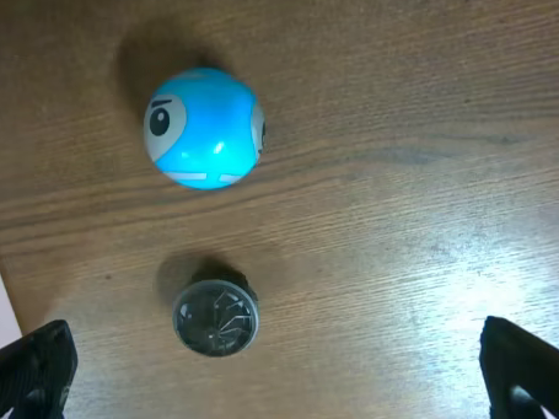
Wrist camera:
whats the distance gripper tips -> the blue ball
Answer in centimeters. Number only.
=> 11.2
